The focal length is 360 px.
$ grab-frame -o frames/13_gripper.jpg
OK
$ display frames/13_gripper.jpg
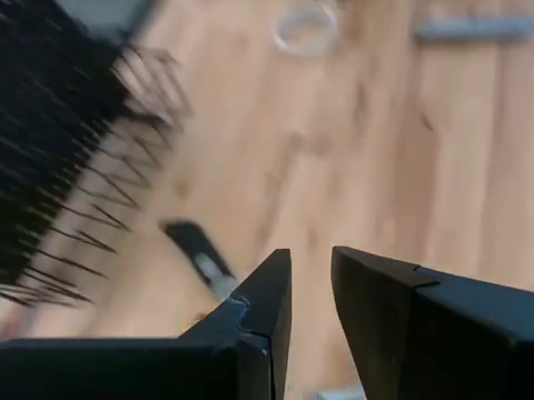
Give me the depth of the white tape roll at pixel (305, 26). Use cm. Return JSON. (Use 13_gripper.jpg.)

{"result_cm": 56.7}

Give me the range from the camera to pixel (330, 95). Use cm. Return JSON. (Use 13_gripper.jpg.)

{"result_cm": 49.6}

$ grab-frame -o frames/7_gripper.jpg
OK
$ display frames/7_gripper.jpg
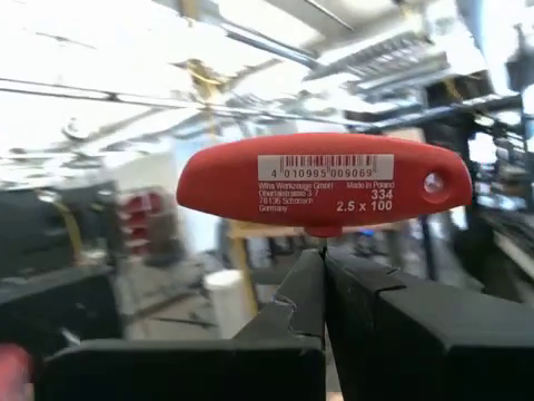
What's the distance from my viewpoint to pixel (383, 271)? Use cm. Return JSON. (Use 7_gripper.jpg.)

{"result_cm": 7.4}

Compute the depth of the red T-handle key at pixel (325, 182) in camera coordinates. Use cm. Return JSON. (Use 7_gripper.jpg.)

{"result_cm": 10.0}

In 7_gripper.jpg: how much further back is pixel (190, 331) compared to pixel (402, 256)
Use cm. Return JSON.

{"result_cm": 163.9}

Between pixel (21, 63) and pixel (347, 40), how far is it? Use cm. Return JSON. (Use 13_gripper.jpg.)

{"result_cm": 42.1}

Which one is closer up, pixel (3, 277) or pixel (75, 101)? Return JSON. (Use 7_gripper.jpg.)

{"result": "pixel (3, 277)"}

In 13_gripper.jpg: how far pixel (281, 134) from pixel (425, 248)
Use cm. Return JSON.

{"result_cm": 23.0}

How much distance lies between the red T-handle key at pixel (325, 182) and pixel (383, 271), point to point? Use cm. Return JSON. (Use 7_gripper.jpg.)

{"result_cm": 3.3}

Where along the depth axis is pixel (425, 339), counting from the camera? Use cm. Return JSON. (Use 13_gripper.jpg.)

{"result_cm": 6.2}

